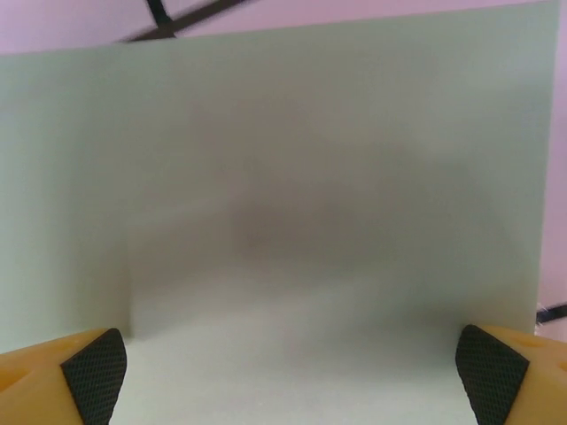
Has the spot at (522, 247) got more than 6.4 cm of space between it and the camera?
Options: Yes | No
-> Yes
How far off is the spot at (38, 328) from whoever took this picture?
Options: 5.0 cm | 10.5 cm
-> 10.5 cm
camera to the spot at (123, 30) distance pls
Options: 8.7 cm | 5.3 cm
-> 8.7 cm
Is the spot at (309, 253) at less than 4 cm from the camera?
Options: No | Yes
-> No
